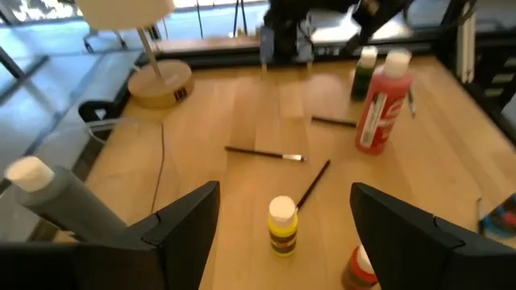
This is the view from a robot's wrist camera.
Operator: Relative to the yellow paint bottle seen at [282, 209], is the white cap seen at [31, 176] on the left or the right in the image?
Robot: left
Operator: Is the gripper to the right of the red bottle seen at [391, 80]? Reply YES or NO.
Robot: NO
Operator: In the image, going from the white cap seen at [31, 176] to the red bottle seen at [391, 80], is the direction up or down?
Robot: up
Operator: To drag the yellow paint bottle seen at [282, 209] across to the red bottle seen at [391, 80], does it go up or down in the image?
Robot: up
